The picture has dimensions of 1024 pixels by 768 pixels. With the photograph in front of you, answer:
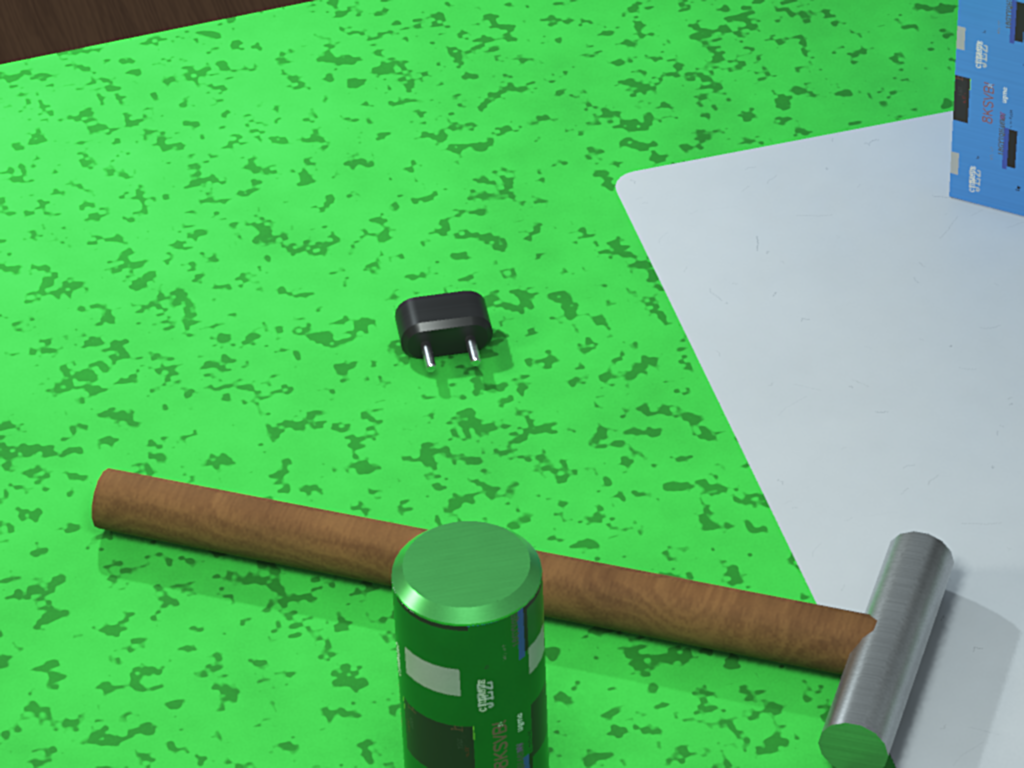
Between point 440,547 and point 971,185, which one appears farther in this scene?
point 971,185

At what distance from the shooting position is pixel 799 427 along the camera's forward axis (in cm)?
166.9

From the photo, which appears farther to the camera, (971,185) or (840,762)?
(971,185)

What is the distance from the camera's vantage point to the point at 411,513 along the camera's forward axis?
163.6 centimetres

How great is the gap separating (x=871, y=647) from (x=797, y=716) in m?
0.040

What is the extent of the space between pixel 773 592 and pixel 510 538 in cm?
20.1

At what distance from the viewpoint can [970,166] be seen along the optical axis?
5.802 ft

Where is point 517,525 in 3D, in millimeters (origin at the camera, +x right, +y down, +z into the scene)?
(2, 57, 1629)

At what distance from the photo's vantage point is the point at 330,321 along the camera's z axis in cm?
173.2

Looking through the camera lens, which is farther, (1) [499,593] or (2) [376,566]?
(2) [376,566]

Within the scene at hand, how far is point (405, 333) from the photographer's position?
170.0cm

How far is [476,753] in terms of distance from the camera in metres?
1.438

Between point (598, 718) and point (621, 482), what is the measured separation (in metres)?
0.136

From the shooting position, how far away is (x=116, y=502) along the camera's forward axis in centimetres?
161.4

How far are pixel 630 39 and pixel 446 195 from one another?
144 mm

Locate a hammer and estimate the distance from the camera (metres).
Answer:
[598,594], 1.564 metres

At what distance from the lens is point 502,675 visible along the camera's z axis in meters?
1.417

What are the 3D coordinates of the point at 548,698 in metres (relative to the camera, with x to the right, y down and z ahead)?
(0.014, 0.121, 1.553)
